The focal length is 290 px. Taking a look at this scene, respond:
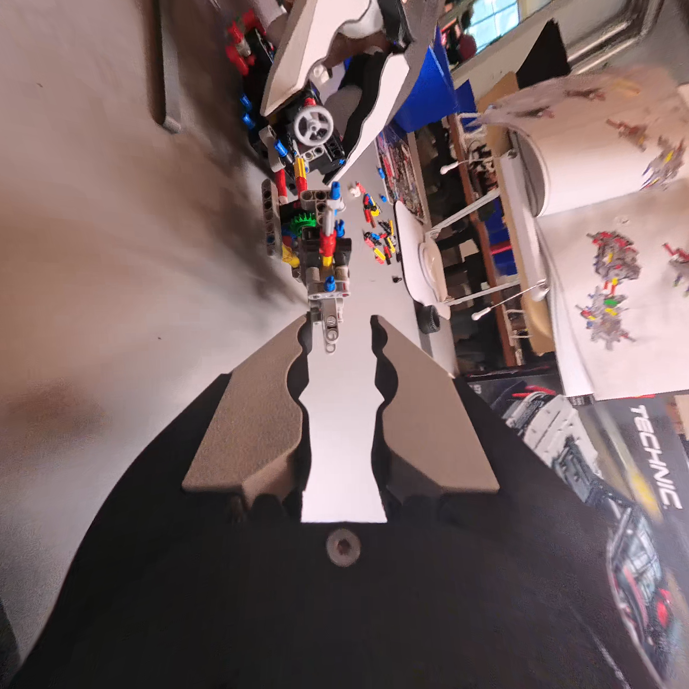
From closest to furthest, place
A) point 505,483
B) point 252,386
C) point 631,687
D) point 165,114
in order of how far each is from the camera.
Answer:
point 631,687, point 505,483, point 252,386, point 165,114

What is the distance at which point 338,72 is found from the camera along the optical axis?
15.02 inches

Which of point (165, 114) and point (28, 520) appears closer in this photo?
point (28, 520)

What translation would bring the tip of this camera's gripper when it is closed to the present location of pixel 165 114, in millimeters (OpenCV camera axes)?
(-97, -111, 5)

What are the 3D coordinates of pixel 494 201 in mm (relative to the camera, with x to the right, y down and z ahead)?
(948, -905, 1825)

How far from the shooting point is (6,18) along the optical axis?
0.381 ft

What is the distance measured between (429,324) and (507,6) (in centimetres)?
605.3

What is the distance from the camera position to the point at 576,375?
0.38 m

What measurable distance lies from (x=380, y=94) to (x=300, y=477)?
0.852 feet

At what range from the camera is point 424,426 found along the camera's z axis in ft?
0.25

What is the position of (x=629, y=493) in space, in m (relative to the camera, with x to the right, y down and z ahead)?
(0.349, 0.183, 0.353)

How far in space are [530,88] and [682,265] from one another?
336 mm

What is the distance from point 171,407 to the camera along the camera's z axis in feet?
0.45

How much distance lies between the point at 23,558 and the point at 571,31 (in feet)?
20.85

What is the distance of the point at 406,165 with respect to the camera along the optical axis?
1.841ft

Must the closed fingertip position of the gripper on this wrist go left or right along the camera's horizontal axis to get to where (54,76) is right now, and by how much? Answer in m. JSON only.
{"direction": "left", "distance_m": 0.126}

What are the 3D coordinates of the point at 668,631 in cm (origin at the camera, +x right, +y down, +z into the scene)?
(33.5, 29.7, 29.9)

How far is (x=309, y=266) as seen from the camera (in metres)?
0.16

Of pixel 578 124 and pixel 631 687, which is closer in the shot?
pixel 631 687

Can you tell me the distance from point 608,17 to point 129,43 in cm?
624.2

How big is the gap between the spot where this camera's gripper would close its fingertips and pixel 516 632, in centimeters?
12.7

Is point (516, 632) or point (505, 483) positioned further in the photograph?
point (505, 483)

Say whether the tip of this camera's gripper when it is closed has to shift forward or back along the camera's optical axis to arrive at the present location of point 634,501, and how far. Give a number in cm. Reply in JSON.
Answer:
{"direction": "forward", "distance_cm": 19.6}

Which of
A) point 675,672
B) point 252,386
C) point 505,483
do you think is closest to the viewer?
point 505,483

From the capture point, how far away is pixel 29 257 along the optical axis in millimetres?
108

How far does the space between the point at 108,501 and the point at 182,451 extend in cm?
1.6

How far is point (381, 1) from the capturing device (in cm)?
19.0
